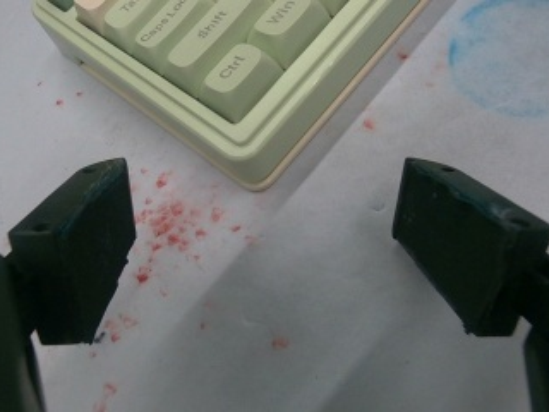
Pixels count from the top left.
Q: How far back from the lens is the point at (494, 332)? Use cm. No need to be exact.
A: 8 cm.
Q: How far back from the lens is the point at (131, 134)? Use cm. No need to be exact.
A: 15 cm.
Q: How far back from the lens is the point at (381, 376)? Use cm. No need to be exact.
A: 10 cm.
Q: How far back from the lens is the point at (28, 187)? Use cm. No need to be exact.
A: 16 cm.
Q: How far back from the lens is the point at (508, 103)? Use cm. No need to be exact.
A: 12 cm.
Q: How far back from the lens is the point at (7, 172)? Use cm. No need to be exact.
A: 16 cm.
Q: What's the camera depth reading for the point at (50, 18)? Use cm. No need to be exact.
A: 15 cm.
